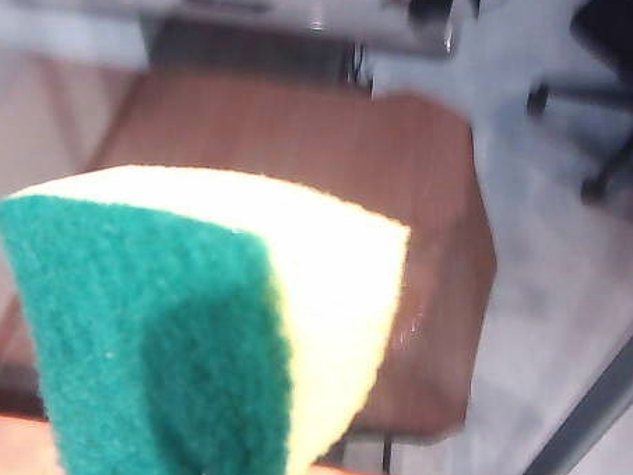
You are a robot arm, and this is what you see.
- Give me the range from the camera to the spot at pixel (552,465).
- The camera is 0.65 meters from the spot at pixel (552,465).
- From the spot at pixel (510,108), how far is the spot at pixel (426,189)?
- Roughly 1.37 meters in a straight line.
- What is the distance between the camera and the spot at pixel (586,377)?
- Looks like 1.41 meters.
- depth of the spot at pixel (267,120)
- It's 0.82 meters away.
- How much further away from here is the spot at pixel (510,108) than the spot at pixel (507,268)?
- Estimated 0.41 meters.
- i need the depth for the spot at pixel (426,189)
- About 0.77 meters from the camera.
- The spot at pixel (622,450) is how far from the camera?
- Somewhere near 1.30 meters.
